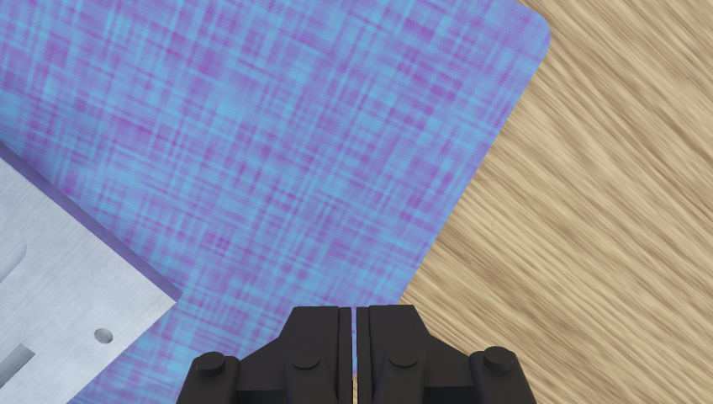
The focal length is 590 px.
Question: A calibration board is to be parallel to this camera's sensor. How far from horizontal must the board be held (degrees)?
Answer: 23

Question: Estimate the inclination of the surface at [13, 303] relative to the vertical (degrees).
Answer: 90

